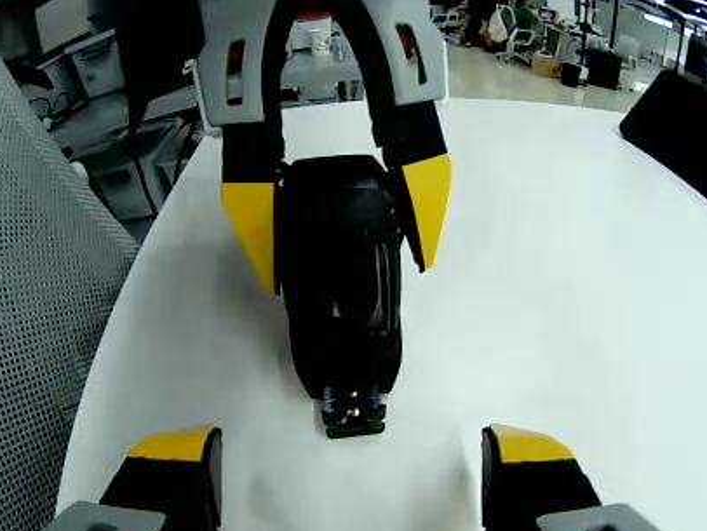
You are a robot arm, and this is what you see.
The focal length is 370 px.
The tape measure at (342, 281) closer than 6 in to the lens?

yes

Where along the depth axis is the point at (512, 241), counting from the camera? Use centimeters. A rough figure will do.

I'd say 23 cm.

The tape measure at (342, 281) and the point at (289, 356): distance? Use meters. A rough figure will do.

Close to 0.07 m.

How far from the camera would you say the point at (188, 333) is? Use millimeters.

Its depth is about 186 mm.

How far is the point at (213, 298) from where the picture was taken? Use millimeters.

206 mm.

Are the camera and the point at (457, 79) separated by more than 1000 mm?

yes

